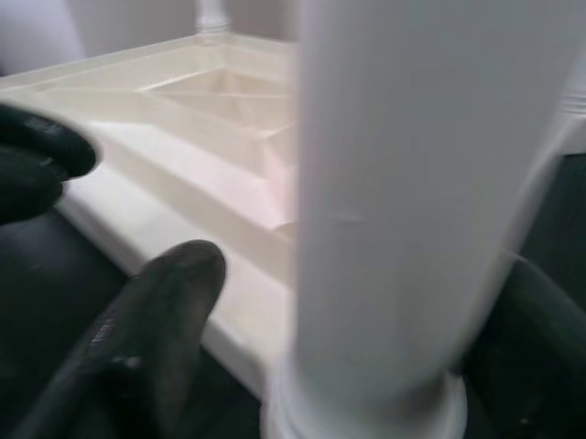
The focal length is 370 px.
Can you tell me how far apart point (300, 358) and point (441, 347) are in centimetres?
2.7

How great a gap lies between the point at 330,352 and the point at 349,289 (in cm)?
1.4

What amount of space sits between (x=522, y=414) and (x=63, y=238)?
0.870 feet

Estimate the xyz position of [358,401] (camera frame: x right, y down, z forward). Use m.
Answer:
(0.012, 0.034, 0.067)

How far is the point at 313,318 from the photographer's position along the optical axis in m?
0.07

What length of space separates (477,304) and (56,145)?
0.14 meters

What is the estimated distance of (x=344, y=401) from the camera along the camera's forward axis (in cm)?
6.8

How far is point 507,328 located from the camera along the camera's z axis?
0.210 feet

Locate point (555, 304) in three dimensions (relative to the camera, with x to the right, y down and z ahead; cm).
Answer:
(4.4, 1.5, 6.1)

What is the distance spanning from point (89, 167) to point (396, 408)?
0.444ft

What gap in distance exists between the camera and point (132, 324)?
60 millimetres

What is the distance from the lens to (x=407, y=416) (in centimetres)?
6.8

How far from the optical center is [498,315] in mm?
65

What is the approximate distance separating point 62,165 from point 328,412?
0.13 m

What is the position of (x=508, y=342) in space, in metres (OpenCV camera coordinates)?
(0.038, 0.022, 0.064)

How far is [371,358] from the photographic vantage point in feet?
0.20

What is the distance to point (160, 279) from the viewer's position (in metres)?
0.07

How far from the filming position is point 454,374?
0.229 ft
